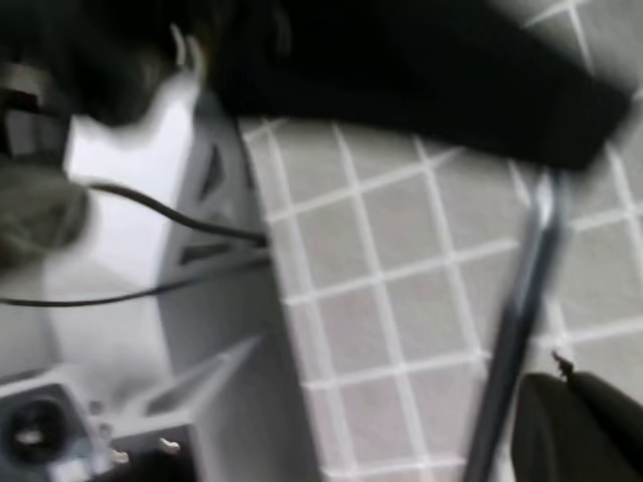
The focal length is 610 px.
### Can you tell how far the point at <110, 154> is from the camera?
The point at <110, 154> sits about 0.433 m away.

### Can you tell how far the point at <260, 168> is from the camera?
The point at <260, 168> sits about 0.347 m away.

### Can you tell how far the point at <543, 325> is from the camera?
The point at <543, 325> sits about 0.285 m away.

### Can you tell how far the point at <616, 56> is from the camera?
The point at <616, 56> sits about 0.266 m away.

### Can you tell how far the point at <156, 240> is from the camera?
The point at <156, 240> sits about 0.466 m away.

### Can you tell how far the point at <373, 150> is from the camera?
The point at <373, 150> sits about 0.316 m away.

